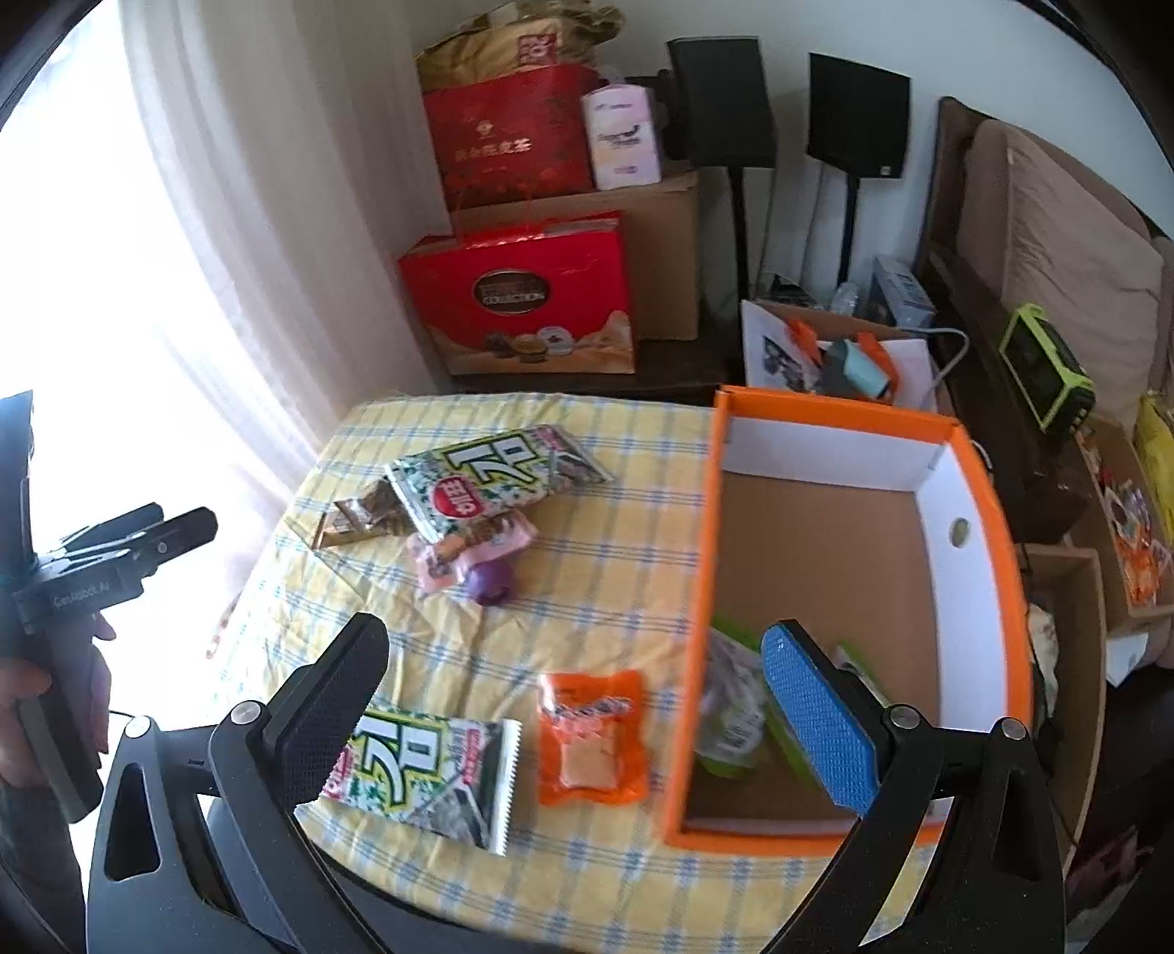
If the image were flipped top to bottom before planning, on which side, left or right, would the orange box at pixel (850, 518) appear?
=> right
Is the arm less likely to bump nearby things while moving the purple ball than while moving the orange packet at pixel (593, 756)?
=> yes
